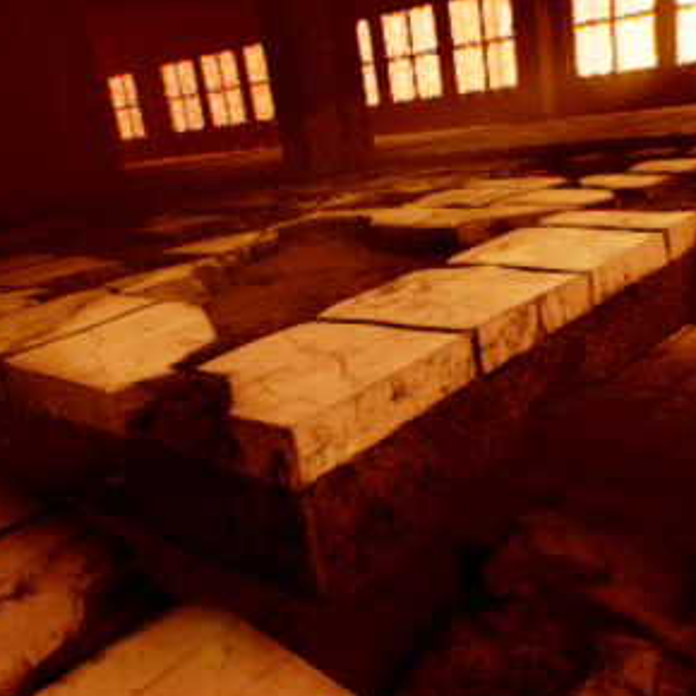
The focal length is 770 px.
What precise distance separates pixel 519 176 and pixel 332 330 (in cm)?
330

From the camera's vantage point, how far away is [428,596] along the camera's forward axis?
5653mm

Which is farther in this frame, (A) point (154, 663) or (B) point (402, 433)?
(A) point (154, 663)

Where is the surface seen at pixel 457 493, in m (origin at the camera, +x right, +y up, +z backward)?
(0.25, -0.32, -1.69)

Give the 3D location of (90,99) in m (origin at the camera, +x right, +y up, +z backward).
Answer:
(-3.58, 3.52, -11.34)

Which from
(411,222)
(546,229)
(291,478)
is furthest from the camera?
(411,222)

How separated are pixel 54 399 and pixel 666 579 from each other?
3.78 metres

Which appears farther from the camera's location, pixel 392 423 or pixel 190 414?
pixel 190 414

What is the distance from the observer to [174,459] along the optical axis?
1.62 m

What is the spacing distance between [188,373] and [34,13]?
35.0ft

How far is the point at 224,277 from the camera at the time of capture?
3.05 meters

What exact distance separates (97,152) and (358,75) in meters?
5.03

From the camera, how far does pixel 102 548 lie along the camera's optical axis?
209 centimetres

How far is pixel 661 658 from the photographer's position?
3814mm

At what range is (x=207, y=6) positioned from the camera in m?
12.5

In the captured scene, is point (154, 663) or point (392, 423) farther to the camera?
point (154, 663)

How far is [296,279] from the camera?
2.98 meters

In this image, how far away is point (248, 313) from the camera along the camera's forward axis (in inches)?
98.2

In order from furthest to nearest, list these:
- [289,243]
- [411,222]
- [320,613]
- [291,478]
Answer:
1. [320,613]
2. [289,243]
3. [411,222]
4. [291,478]

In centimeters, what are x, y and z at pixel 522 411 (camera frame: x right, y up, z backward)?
(44, -16, -188)

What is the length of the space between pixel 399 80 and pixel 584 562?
2386 inches

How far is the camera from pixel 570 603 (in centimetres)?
414

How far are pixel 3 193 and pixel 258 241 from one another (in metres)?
8.37
